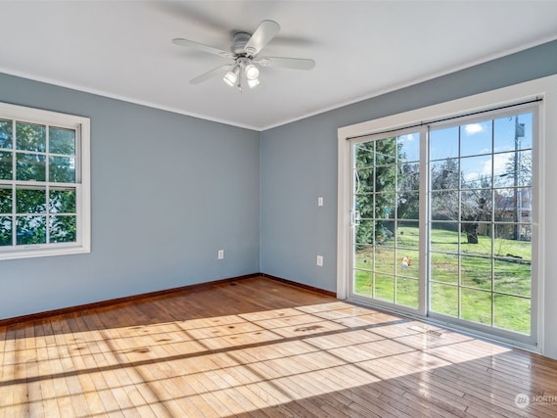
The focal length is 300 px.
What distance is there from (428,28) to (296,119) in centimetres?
237

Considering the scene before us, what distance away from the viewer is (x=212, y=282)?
4443mm

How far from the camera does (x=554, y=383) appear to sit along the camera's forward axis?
79.4 inches

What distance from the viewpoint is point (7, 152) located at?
2.96 meters

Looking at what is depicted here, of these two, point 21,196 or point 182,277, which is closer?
point 21,196

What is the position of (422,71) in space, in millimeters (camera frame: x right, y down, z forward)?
(1371, -1305, 2923)

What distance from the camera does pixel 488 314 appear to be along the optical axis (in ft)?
8.98

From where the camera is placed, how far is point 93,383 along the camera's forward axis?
1979 mm

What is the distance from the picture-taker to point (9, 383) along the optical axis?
1.96 m

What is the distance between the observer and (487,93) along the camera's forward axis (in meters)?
2.65

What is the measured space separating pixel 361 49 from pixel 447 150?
1310 mm

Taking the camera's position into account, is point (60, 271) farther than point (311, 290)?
No

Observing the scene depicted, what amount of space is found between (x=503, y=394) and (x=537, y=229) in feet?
4.25

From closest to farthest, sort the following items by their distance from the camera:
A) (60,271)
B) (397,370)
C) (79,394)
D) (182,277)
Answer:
(79,394), (397,370), (60,271), (182,277)

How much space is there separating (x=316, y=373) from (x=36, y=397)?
1759mm

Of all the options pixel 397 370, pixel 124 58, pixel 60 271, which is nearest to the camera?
pixel 397 370

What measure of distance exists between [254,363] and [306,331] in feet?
2.42

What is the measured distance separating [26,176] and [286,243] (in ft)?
10.5

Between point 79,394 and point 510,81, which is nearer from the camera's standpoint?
point 79,394

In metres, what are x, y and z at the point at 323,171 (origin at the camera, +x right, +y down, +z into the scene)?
(0.60, -0.50, 4.08)

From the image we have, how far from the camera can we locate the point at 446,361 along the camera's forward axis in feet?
7.55

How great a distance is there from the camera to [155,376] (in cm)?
207

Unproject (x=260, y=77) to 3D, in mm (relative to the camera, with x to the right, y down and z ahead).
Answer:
(-175, -1301, 3022)
